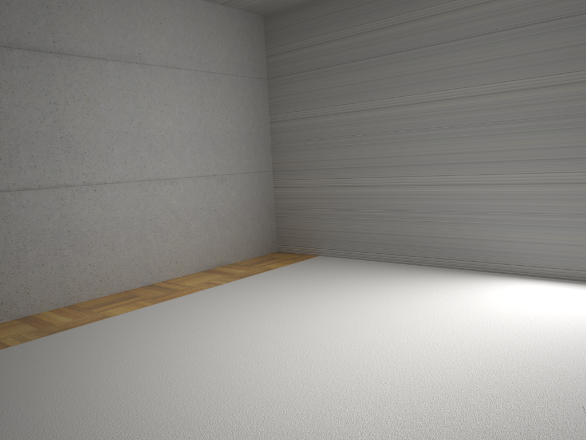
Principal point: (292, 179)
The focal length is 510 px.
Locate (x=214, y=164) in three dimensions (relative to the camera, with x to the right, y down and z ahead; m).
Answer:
(-0.93, -0.18, 6.01)

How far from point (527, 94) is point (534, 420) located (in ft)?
10.6

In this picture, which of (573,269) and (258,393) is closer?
(258,393)

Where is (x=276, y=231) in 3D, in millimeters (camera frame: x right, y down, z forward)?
(-219, 701, 6796)

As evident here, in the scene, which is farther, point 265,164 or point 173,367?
point 265,164

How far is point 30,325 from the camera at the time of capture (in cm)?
411

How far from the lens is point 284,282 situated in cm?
504

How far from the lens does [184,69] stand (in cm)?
570

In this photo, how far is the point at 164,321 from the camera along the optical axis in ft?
13.1

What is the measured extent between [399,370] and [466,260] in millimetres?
2578

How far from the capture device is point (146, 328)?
3842 millimetres

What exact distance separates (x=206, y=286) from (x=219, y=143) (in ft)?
5.94

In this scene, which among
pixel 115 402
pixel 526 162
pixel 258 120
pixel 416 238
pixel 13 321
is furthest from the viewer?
pixel 258 120

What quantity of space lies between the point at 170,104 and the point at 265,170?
64.8 inches

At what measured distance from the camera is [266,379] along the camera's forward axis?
111 inches

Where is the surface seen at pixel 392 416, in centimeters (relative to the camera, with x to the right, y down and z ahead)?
(46, 109, 234)

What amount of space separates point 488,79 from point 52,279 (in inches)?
175

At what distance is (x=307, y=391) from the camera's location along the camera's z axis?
104 inches

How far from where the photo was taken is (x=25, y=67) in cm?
441

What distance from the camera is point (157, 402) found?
2612 millimetres

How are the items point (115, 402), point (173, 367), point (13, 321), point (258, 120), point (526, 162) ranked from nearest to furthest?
1. point (115, 402)
2. point (173, 367)
3. point (13, 321)
4. point (526, 162)
5. point (258, 120)

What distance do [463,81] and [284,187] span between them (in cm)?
266

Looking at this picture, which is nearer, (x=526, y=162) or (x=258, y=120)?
(x=526, y=162)
